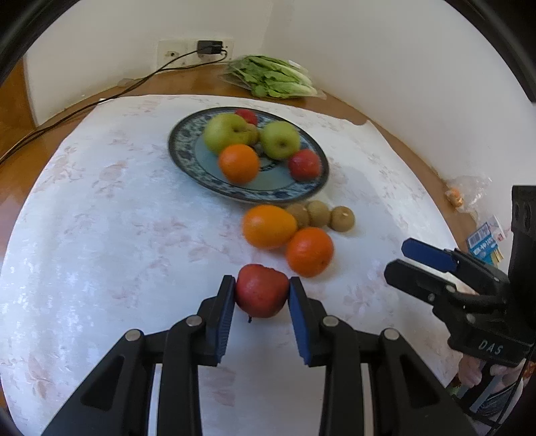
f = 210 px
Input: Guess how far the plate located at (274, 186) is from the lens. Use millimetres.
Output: 192 mm
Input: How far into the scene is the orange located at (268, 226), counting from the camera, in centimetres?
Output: 13.7 cm
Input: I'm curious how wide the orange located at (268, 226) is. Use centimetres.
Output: 3.9 cm
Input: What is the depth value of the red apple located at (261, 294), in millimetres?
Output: 103 mm
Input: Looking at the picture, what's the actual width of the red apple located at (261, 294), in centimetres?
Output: 2.8 cm
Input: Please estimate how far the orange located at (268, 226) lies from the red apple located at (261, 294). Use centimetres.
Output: 5.0 cm
